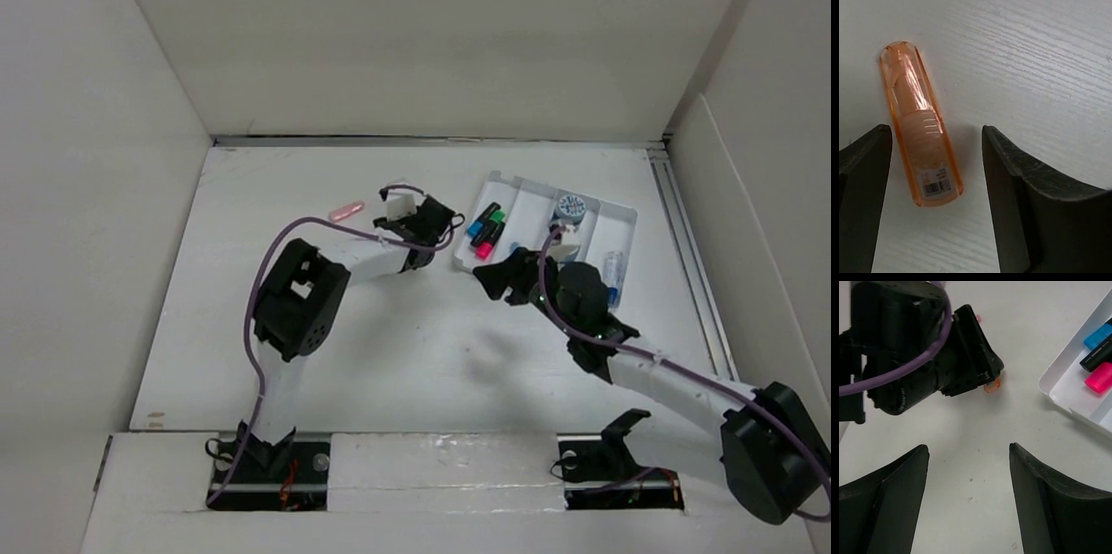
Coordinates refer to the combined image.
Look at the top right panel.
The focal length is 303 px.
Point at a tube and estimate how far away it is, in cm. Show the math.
Pixel: (914, 117)
Edges: (896, 41), (941, 204)
Size in pixels = √((941 - 896)² + (204 - 41)²) = 169 px
Actual size ≈ 8.4 cm
Distance = focal length × actual size / size in pixels = 303 × 8.4 / 169 = 15.1 cm
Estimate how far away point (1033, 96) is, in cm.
16.2
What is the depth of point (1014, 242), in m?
0.08
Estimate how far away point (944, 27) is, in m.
0.16
